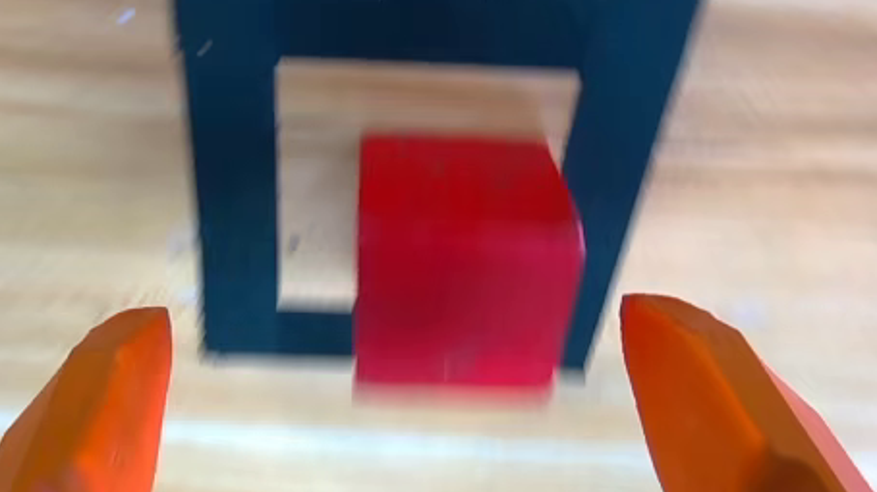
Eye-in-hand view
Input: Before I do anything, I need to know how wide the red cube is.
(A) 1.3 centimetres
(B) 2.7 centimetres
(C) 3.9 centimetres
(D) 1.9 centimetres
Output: (C) 3.9 centimetres
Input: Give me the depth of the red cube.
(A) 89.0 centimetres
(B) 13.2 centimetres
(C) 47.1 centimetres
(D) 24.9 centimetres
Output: (B) 13.2 centimetres
